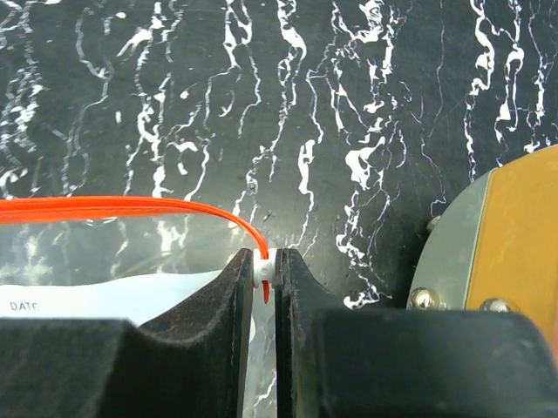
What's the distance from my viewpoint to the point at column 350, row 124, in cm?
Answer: Estimated at 36.6 cm.
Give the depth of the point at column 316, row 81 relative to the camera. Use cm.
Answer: Roughly 36.6 cm from the viewpoint.
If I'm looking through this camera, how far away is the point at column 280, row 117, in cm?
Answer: I'd estimate 35.3 cm.
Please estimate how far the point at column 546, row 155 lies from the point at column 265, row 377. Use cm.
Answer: Estimated: 26.4 cm.
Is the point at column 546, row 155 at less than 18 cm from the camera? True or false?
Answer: false
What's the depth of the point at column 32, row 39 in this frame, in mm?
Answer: Approximately 318 mm.
